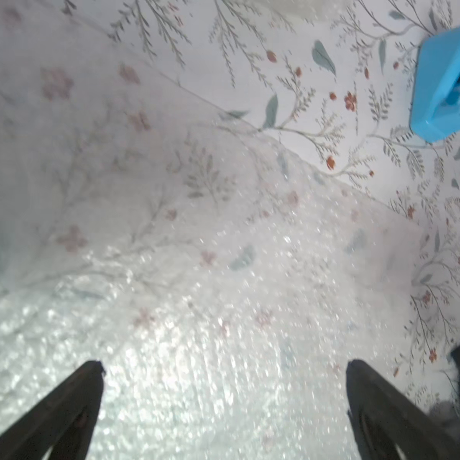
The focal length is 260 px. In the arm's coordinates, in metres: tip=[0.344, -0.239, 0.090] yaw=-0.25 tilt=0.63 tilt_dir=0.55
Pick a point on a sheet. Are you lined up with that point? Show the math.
Sheet: at (159, 298)
Spot straight below the gripper: (178, 306)
Gap right in the picture ~ -0.012 m
Gap up in the picture ~ 0.007 m
Picture right, in the arm's axes = (cos(yaw), sin(yaw)) = (cos(-0.25), sin(-0.25)) = (0.969, -0.247)
Picture up, in the arm's axes = (-sin(yaw), cos(yaw)) = (0.247, 0.969)
Move = gap right * picture right + gap up * picture up = -0.012 * (0.969, -0.247) + 0.007 * (0.247, 0.969) = (-0.010, 0.010) m
Target = tip + move = (0.344, -0.239) + (-0.010, 0.010) = (0.334, -0.229) m
Length of the move = sqrt((-0.010)**2 + 0.010**2) = 0.014 m
Lined up (within 0.02 m)? 0.014 < 0.02, so yes
